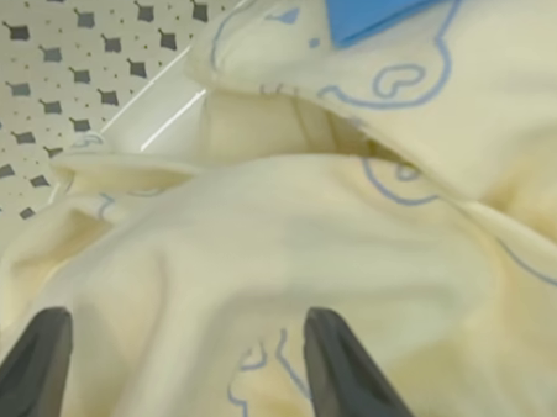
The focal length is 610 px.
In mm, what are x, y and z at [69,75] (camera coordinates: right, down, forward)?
(-44, -28, 126)

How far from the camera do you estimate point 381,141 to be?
4.79 inches

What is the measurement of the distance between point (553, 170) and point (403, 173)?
27 mm

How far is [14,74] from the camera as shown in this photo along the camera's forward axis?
115 millimetres

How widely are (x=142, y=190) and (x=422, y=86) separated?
6.3 centimetres

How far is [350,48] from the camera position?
12.4 cm

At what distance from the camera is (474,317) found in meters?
0.12

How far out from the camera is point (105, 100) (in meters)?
0.14

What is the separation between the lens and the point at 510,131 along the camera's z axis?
0.396 feet

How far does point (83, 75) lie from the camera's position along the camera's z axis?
12.8 centimetres

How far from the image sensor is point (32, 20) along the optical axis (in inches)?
4.30

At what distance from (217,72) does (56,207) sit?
49mm

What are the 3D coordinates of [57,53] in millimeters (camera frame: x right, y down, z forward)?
(-44, -31, 119)

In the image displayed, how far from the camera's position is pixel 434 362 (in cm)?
12.2

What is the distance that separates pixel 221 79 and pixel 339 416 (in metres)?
0.08

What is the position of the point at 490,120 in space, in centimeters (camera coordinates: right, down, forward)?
(3.9, -1.6, 12.0)

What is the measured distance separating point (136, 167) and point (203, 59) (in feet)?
0.10
